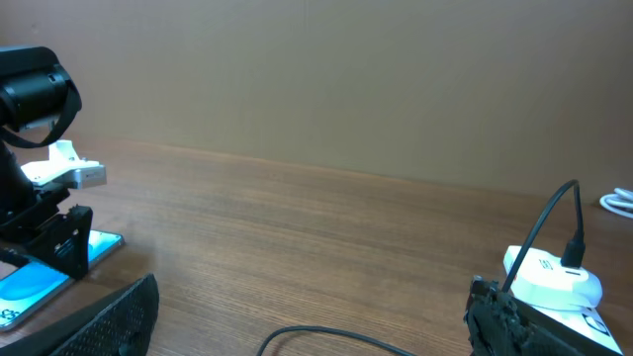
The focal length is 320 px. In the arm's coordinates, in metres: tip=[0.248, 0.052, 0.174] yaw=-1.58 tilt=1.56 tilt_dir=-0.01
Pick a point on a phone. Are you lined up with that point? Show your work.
Phone: at (41, 282)
Going straight down, the gripper lands: below the image
Error right in the image ≈ -0.282 m
Error up in the image ≈ 0.180 m
Image right, in the arm's axes = (cos(yaw), sin(yaw)) = (cos(-1.58), sin(-1.58)) = (-0.009, -1.000)
Image up, in the arm's axes = (-sin(yaw), cos(yaw)) = (1.000, -0.009)
Move = error right × image right + error up × image up = -0.282 × (-0.009, -1.000) + 0.180 × (1.000, -0.009) = (0.183, 0.280) m
New position = tip + move = (0.248, 0.052) + (0.183, 0.280) = (0.431, 0.332) m
Length of the move = √(0.183² + 0.280²) = 0.334 m
Lined up (within 0.02 m)? 0.334 ≥ 0.02, so no
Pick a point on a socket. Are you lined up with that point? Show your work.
Socket: at (554, 277)
Going straight down, the gripper lands: below the image
Error right in the image ≈ 0.225 m
Error up in the image ≈ 0.157 m
Image right, in the arm's axes = (cos(yaw), sin(yaw)) = (cos(-1.58), sin(-1.58)) = (-0.009, -1.000)
Image up, in the arm's axes = (-sin(yaw), cos(yaw)) = (1.000, -0.009)
Move = error right × image right + error up × image up = 0.225 × (-0.009, -1.000) + 0.157 × (1.000, -0.009) = (0.155, -0.226) m
New position = tip + move = (0.248, 0.052) + (0.155, -0.226) = (0.403, -0.174) m
Length of the move = √(0.155² + (-0.226)²) = 0.274 m
Lined up (within 0.02 m)? 0.274 ≥ 0.02, so no
